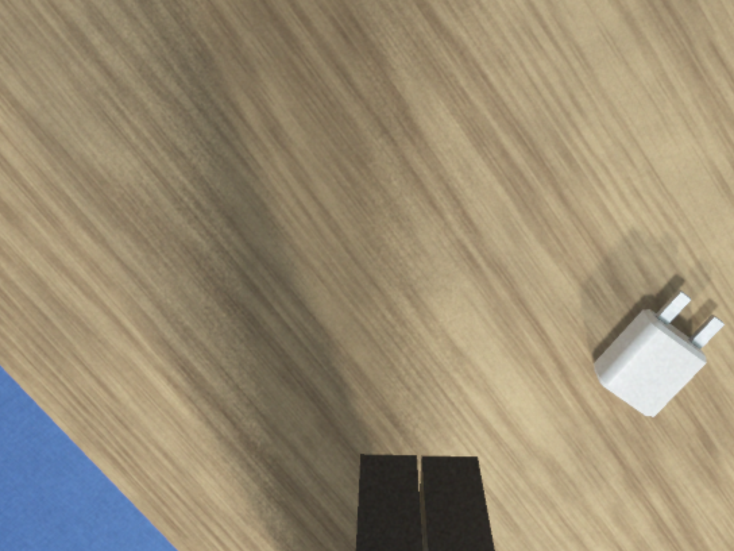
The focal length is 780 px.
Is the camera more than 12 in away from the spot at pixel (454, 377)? yes
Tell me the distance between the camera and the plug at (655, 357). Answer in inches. 15 in
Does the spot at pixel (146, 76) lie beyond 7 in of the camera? yes
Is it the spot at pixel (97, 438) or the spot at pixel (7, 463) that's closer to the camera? the spot at pixel (97, 438)
